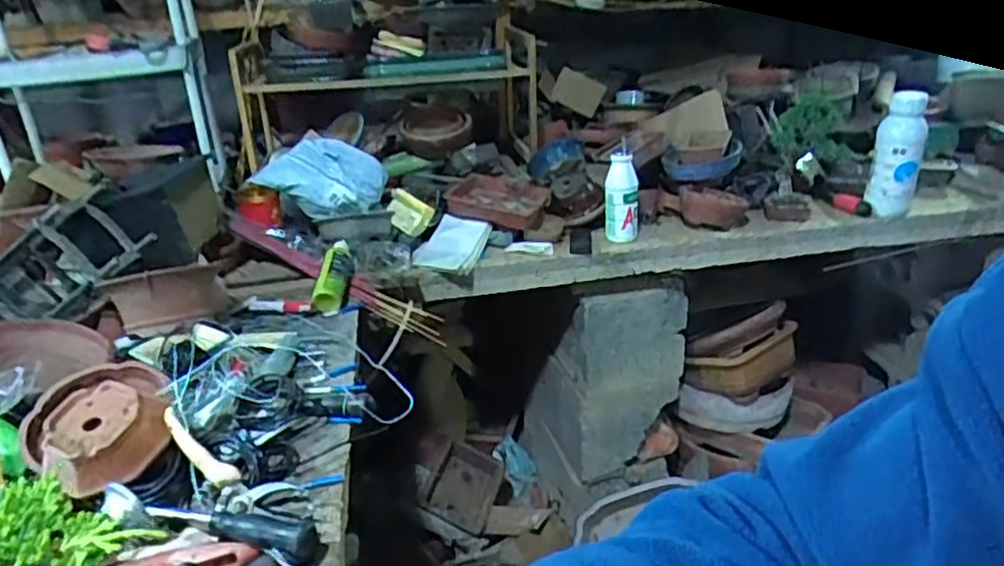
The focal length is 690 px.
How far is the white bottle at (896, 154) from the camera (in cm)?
107.3
